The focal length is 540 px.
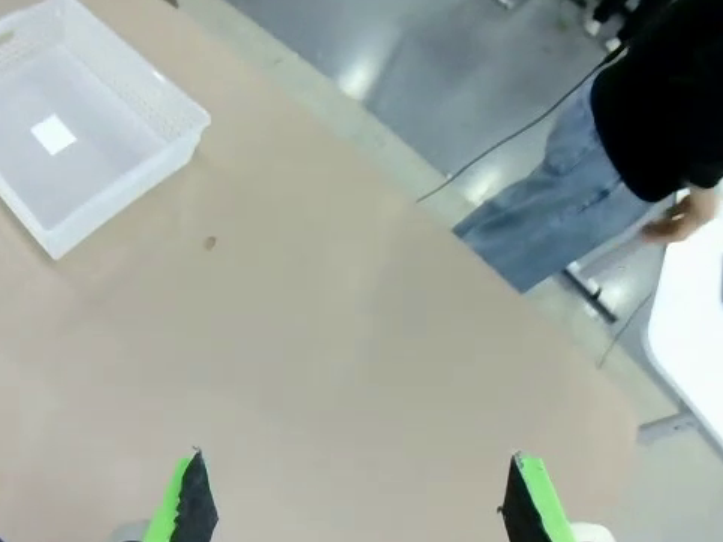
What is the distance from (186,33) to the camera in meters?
0.666

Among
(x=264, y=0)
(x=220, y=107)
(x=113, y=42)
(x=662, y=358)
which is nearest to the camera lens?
(x=113, y=42)

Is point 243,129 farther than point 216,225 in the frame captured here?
Yes

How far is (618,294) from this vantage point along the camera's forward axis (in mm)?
2057

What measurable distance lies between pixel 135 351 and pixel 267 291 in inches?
5.83

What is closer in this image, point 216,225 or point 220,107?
point 216,225

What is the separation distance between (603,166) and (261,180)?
590 millimetres

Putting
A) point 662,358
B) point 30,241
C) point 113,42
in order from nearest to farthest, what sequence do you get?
point 30,241 < point 113,42 < point 662,358

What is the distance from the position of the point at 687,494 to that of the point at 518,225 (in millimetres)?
1607

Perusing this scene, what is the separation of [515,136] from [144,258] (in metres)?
2.045

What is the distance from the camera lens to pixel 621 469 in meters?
0.644

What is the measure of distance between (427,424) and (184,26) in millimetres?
598

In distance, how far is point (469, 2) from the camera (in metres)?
2.693

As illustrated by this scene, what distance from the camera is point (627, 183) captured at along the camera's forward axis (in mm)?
862

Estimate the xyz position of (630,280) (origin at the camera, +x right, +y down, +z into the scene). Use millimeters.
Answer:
(1146, 27, 2129)

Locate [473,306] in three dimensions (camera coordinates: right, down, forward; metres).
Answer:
(0.136, 0.042, 0.652)

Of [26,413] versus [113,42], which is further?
[113,42]

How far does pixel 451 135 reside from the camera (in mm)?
2101

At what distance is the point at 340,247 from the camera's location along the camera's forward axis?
24.01 inches

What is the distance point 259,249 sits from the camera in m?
0.570

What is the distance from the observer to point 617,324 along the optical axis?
1.999 m

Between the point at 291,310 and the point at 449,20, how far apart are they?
2.405 meters

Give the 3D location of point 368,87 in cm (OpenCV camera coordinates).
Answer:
(3.0, -71.1, 203.4)
